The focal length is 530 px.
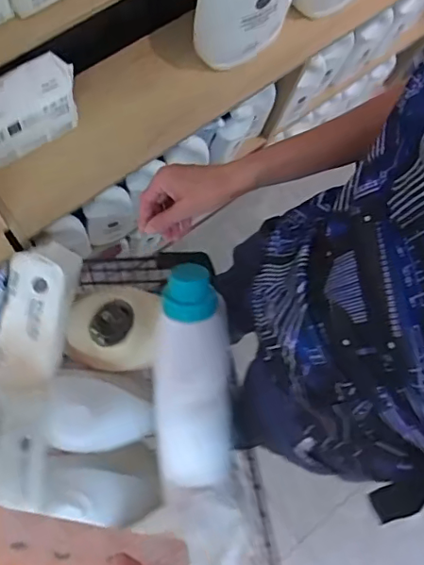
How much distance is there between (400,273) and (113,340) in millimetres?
419

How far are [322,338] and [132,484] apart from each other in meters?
0.38

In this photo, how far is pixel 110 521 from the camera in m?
0.69

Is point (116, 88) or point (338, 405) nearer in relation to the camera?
point (338, 405)

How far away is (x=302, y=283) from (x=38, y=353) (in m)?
0.38

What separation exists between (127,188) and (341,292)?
59.3 centimetres

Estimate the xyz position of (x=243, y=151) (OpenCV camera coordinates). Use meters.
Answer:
(0.072, -0.318, 1.253)

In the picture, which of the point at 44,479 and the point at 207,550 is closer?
the point at 207,550

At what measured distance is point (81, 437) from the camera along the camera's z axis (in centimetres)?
68.1

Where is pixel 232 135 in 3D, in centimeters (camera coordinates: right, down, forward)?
(3.8, -28.4, 99.4)

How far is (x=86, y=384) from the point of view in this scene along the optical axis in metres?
0.72

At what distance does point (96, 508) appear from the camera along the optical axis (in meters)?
0.69

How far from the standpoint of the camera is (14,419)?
2.098ft

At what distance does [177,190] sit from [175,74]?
1.285ft

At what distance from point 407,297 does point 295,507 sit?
4.079ft

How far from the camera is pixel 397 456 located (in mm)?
520

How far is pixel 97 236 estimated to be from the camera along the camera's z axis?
1034 mm

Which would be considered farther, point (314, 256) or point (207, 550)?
point (207, 550)

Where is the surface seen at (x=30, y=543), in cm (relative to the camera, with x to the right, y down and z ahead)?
(-12.9, 18.2, 38.4)

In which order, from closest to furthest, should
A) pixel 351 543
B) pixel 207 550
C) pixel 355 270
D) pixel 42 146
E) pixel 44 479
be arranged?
pixel 355 270, pixel 207 550, pixel 44 479, pixel 42 146, pixel 351 543

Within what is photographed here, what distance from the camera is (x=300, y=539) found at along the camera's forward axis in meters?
1.46

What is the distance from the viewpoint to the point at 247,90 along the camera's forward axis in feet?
2.97

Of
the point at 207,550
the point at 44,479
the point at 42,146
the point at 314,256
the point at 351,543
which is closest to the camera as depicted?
the point at 314,256
